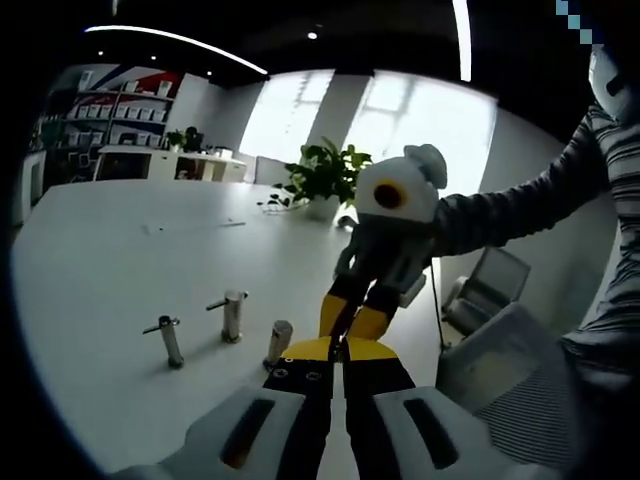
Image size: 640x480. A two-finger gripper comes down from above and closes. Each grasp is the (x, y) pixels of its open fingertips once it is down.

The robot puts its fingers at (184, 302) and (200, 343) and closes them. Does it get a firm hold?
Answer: No

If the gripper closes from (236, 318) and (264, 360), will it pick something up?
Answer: No

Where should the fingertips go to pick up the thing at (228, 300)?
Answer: [[213, 310], [247, 325]]

